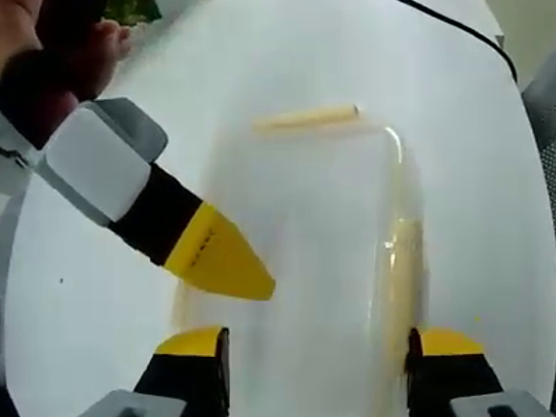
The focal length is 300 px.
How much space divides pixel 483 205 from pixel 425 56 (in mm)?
147

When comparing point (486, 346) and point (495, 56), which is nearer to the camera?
point (486, 346)

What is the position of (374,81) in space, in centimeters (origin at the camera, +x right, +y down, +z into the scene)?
(8.0, -11.0, 23.0)

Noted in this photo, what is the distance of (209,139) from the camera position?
0.988 ft

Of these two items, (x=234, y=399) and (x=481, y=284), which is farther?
(x=234, y=399)

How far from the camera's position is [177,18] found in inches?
20.84

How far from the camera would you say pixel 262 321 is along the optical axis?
0.205 metres

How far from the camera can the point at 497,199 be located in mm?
154

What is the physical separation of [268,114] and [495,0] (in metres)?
1.776

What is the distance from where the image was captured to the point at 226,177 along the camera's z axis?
26.9 cm

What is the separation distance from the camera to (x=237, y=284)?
4.22 inches

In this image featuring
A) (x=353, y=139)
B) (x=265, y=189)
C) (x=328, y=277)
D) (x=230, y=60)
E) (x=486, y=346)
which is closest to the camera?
(x=486, y=346)

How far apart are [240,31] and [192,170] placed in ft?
0.725

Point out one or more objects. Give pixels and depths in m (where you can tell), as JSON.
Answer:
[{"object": "clear plastic container", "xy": [313, 273]}, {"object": "white table", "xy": [313, 35], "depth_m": 0.291}]

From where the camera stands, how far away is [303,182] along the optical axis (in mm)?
228

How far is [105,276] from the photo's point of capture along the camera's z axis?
32.1 cm

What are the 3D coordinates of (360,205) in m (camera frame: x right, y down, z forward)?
(0.057, -0.002, 0.200)

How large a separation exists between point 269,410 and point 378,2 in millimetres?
412
